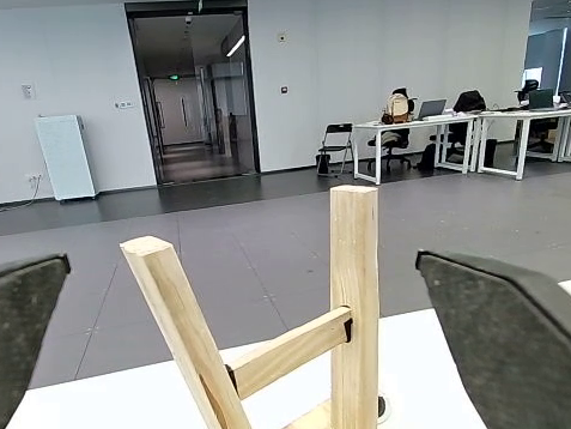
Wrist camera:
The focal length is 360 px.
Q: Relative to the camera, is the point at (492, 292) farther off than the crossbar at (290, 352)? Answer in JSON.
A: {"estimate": false}
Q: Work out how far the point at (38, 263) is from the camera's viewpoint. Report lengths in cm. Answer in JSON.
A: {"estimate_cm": 8.5}
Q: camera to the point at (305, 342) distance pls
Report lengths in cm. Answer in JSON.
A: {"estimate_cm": 23.7}
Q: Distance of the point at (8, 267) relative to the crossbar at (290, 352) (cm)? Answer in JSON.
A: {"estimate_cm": 18.5}
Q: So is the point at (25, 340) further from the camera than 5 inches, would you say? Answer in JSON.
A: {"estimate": false}
